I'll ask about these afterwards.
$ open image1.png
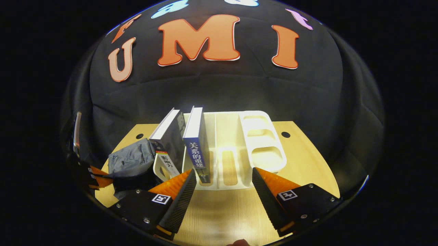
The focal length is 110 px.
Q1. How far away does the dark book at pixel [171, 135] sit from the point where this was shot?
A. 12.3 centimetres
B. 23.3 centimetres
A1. B.

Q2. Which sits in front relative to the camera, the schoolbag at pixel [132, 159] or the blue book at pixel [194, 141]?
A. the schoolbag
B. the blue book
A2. B.

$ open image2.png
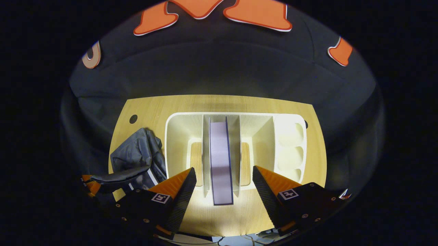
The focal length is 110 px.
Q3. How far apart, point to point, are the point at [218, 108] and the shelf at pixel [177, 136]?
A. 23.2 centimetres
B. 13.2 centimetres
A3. A.

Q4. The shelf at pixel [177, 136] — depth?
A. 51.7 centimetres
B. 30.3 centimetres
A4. B.

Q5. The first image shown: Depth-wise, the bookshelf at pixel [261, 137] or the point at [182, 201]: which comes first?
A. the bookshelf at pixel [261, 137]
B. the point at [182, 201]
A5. B.

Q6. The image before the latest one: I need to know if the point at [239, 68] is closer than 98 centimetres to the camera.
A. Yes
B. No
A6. A.

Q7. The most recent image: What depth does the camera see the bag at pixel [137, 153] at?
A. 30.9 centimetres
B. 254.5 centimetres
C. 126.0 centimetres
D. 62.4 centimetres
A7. A.

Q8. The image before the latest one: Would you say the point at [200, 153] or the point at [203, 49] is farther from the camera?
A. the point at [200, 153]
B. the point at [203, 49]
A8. B.

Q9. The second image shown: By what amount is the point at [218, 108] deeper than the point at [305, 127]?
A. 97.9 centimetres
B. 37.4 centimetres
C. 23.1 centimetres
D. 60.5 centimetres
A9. C.

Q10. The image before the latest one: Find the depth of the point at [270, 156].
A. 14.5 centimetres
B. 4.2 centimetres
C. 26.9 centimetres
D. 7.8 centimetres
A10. C.

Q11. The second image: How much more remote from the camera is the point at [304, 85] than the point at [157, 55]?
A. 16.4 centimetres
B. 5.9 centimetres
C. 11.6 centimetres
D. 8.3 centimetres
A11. C.

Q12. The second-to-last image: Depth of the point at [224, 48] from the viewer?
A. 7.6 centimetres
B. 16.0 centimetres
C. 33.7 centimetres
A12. C.

